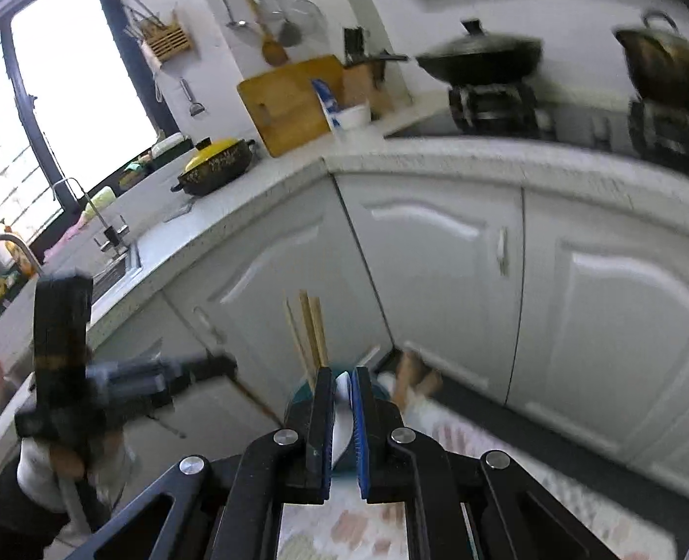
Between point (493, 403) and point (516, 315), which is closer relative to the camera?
point (516, 315)

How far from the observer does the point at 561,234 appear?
0.37 metres

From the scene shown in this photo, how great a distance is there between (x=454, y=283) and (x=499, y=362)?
24.7cm

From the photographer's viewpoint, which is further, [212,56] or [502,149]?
[212,56]

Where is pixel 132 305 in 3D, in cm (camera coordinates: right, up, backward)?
(-39.4, -4.1, -46.4)

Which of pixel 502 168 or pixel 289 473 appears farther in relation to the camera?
pixel 502 168

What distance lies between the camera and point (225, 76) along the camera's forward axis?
78.2cm

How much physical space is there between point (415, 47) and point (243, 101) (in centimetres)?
60.8

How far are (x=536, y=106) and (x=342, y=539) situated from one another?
2.794 feet

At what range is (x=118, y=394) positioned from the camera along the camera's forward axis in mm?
130

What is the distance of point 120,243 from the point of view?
29.87 inches

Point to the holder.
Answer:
(301,394)

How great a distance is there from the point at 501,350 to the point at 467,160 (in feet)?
1.50

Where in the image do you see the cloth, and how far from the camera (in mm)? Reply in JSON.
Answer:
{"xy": [333, 542], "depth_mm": 269}

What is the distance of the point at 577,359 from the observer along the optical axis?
456 millimetres

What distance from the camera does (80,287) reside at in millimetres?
147

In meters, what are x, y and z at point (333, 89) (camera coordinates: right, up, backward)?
(-0.031, 0.657, -0.896)

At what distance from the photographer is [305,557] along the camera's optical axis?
25.5cm

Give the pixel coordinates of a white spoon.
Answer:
(341, 394)

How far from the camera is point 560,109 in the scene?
487 millimetres
